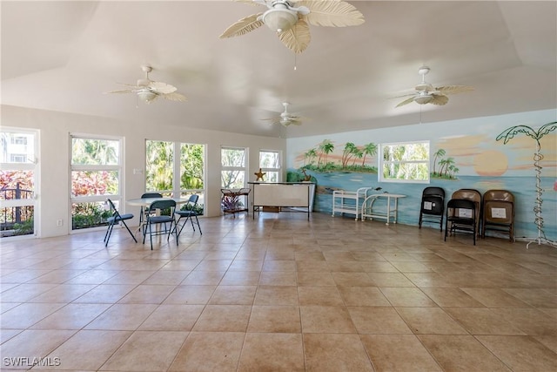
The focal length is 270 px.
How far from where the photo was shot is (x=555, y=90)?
174 inches

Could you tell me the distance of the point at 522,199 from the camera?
5227mm

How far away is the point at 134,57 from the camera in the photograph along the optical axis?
3709 mm

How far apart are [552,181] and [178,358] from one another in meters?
6.67

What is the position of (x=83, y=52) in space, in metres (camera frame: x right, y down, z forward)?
(-2.67, -1.82, 3.65)

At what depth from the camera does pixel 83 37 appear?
330 cm

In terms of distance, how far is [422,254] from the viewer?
427 cm

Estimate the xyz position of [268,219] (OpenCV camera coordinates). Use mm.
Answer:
(-280, 926, 7473)

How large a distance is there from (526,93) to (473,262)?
126 inches

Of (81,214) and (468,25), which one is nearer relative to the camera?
(468,25)

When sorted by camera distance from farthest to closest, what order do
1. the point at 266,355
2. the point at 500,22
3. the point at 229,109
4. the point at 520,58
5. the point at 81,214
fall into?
the point at 229,109, the point at 81,214, the point at 520,58, the point at 500,22, the point at 266,355

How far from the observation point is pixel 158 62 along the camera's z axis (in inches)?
152

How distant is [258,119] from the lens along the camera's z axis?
24.4 ft

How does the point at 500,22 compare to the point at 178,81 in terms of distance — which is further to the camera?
the point at 178,81

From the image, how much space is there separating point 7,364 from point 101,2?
10.4 ft

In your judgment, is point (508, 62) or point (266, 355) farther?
point (508, 62)

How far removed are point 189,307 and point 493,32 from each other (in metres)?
4.51

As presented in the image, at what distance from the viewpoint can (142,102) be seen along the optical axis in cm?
566

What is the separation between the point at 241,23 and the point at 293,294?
2646 mm

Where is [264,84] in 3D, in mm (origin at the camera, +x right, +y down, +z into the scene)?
(-262, -1842, 4871)

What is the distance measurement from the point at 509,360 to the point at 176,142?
707 centimetres

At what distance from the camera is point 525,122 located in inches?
204

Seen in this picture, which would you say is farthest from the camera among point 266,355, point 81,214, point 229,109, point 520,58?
point 229,109
